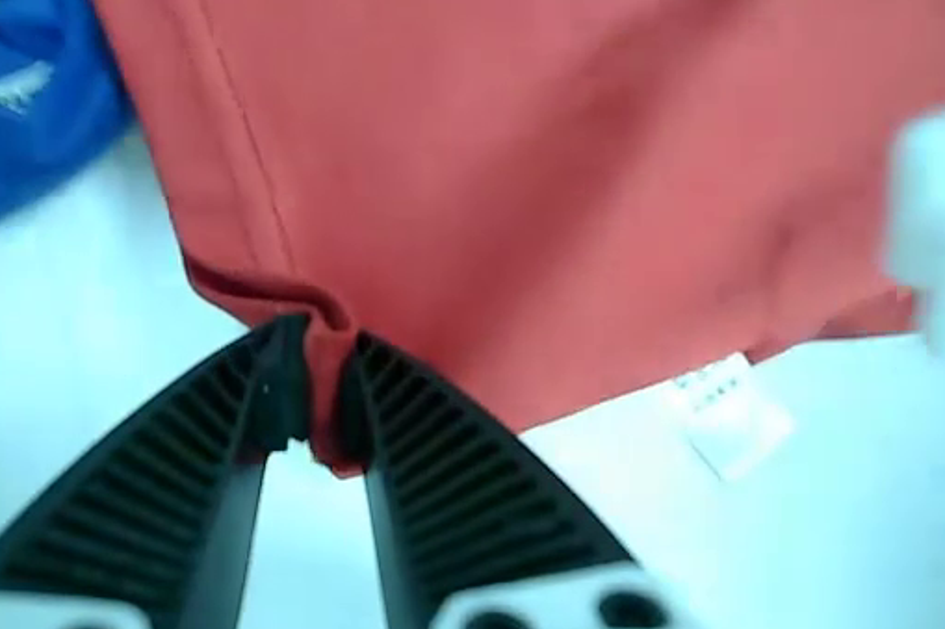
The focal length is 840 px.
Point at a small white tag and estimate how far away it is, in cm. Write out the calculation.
Location: (736, 425)
Endpoints: (690, 441), (756, 390)
Apparent size = sqrt((756 - 690)^2 + (441 - 390)^2) = 83 px
Actual size: about 1.8 cm
Distance = focal length * actual size / apparent size = 840 * 1.8 / 83 = 18.2 cm
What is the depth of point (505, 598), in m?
0.078
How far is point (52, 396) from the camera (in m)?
0.192
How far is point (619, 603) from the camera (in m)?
0.080
